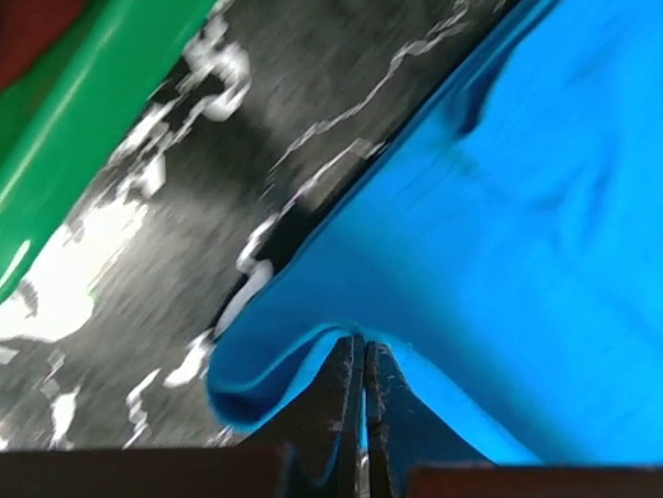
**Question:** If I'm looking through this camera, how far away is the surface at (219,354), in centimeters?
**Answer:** 20.0 cm

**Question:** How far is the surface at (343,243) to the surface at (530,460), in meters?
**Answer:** 0.126 m

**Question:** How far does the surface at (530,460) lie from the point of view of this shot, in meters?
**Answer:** 0.073 m

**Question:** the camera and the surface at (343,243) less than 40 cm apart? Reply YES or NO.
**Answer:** YES

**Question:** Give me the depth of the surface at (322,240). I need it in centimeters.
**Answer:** 19.1 cm

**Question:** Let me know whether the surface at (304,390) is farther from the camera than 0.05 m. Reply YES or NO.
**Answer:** YES

